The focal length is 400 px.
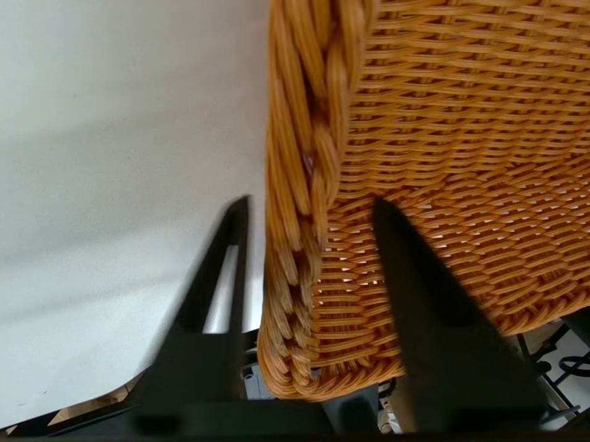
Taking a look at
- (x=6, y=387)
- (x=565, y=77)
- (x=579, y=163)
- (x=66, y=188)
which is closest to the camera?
(x=66, y=188)

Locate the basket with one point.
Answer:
[305, 153]

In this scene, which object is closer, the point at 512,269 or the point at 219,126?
the point at 219,126

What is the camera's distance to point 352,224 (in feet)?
0.600

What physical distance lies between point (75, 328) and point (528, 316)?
8.86 inches

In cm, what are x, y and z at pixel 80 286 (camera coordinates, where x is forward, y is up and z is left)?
(18.2, -3.1, 10.1)

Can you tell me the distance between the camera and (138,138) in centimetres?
14.3

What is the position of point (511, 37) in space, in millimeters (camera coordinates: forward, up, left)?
(167, 77, -90)

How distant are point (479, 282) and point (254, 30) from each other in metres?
0.147

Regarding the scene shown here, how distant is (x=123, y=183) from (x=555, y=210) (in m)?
0.223

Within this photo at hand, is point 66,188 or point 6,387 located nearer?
point 66,188

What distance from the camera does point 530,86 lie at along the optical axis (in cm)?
19.0

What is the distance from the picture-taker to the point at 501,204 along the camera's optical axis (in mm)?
218

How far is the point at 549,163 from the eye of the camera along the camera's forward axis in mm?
236

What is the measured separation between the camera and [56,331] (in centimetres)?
19.7

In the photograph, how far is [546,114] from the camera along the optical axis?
20.8cm

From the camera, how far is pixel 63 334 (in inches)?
7.89

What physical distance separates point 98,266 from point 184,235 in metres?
0.041
